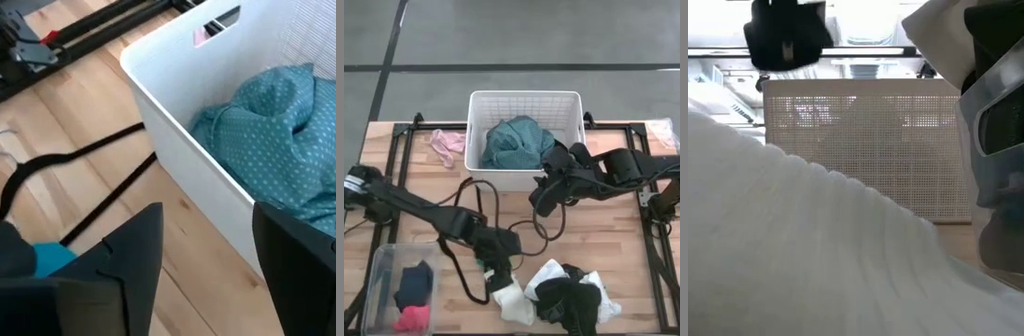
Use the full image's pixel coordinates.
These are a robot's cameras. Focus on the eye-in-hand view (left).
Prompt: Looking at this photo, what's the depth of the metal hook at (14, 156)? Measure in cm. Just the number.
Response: 52.0

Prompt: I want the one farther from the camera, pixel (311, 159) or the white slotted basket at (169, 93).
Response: white slotted basket at (169, 93)

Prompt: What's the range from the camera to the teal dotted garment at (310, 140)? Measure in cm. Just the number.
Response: 27.4

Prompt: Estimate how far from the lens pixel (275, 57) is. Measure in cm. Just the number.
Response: 49.6

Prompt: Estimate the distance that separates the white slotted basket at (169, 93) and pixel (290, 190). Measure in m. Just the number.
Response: 0.206

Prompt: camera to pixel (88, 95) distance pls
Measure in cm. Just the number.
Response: 56.8

